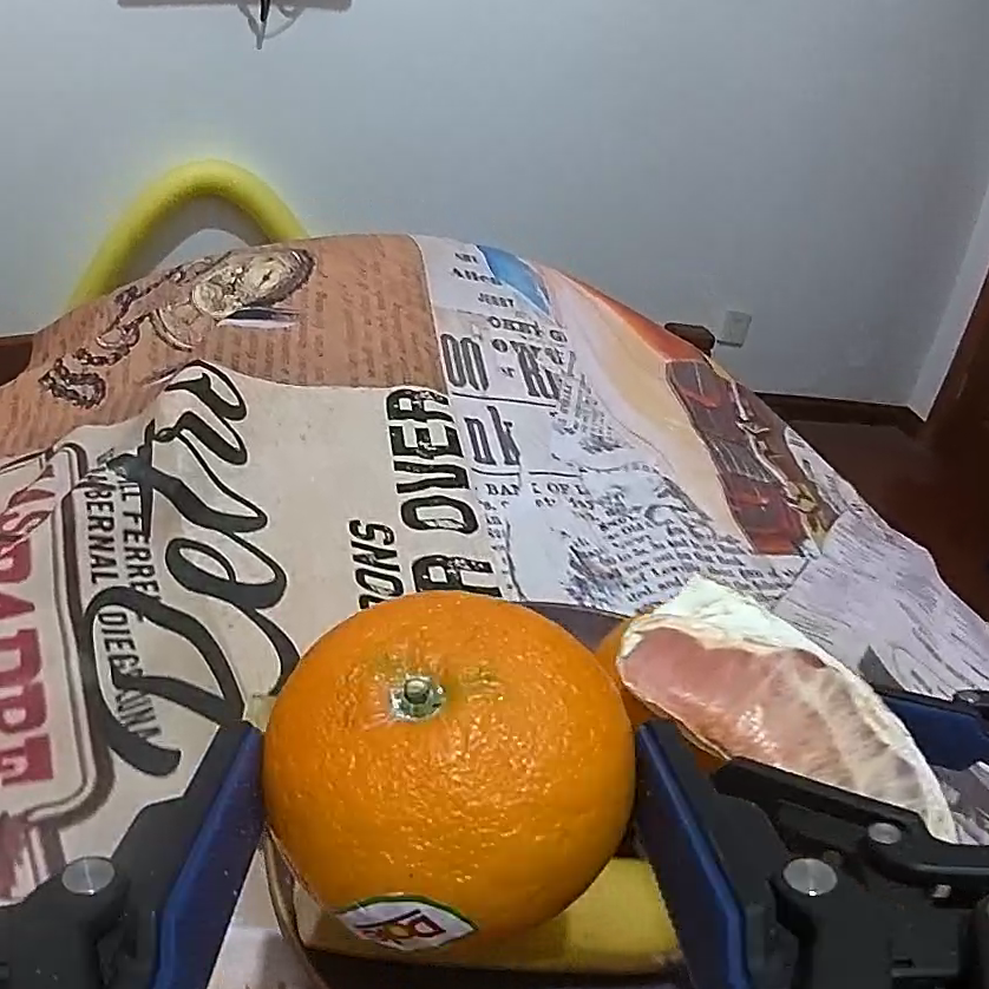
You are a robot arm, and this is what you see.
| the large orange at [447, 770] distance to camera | 0.096m |
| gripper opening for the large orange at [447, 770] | 0.058m |
